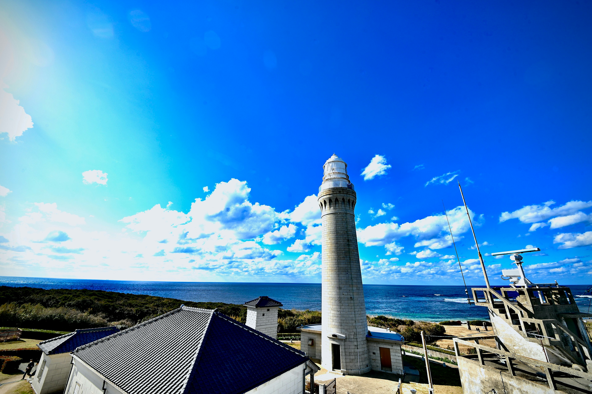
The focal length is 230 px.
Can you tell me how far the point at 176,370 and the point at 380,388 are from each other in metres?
12.7

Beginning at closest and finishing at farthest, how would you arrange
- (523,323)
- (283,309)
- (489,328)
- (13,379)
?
(523,323) < (13,379) < (489,328) < (283,309)

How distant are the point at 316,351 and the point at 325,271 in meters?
7.53

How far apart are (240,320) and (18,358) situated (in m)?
22.3

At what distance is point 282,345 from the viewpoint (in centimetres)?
1201

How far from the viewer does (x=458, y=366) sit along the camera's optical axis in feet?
42.9

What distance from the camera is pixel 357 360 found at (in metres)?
16.8

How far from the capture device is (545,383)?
367 inches

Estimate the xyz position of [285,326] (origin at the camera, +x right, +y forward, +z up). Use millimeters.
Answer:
(-1428, 30969, -17820)

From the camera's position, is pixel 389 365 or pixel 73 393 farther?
pixel 389 365

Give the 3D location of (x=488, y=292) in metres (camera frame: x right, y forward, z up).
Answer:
(10.97, 12.86, -5.42)

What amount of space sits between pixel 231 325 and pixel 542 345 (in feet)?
48.5

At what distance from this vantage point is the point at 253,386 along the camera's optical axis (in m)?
8.43

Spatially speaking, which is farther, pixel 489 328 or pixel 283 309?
pixel 283 309

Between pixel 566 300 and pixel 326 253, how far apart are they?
13850mm

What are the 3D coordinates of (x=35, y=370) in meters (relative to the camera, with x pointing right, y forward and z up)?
(-16.86, 14.64, -11.24)

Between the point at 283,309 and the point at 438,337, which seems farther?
the point at 283,309

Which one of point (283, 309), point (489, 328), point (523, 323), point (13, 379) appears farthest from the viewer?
point (283, 309)

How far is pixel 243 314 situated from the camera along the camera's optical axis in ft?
127

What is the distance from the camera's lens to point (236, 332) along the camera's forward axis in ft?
37.9

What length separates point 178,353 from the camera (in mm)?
9562

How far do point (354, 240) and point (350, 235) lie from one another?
663 millimetres

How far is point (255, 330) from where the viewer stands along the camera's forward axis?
39.9 ft
